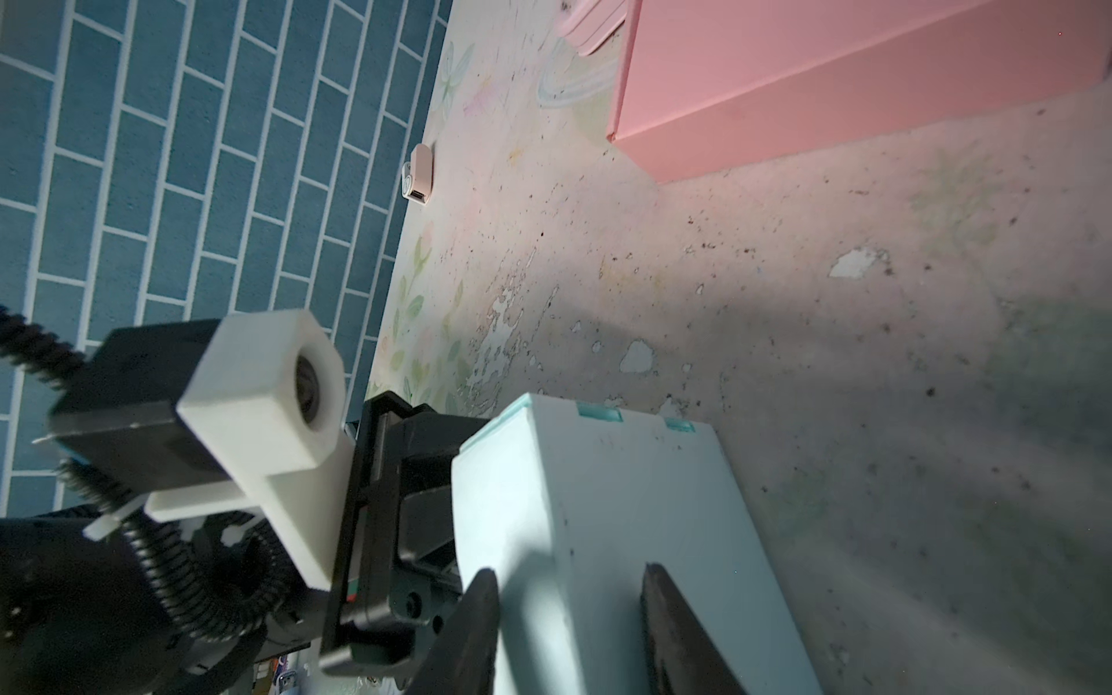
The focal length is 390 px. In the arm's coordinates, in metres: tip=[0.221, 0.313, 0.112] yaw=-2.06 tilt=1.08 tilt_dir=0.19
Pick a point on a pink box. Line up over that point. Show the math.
Pink box: pixel (747, 80)
Going straight down, the gripper lands at: (751, 547)
Gap right in the picture ~ 0.042 m
Gap up in the picture ~ 0.151 m
Picture right, in the arm's axes = (cos(yaw), sin(yaw)) = (cos(-2.06), sin(-2.06)) = (-0.470, -0.883)
Picture up, in the arm's axes = (-sin(yaw), cos(yaw)) = (0.883, -0.470)
Move = gap right * picture right + gap up * picture up = 0.042 * (-0.470, -0.883) + 0.151 * (0.883, -0.470) = (0.114, -0.108) m
New position = tip + move = (0.221, 0.313) + (0.114, -0.108) = (0.335, 0.205) m
Length of the move = sqrt(0.114**2 + (-0.108)**2) = 0.157 m
Lined up before moving (within 0.02 m)? 0.157 >= 0.02, so no
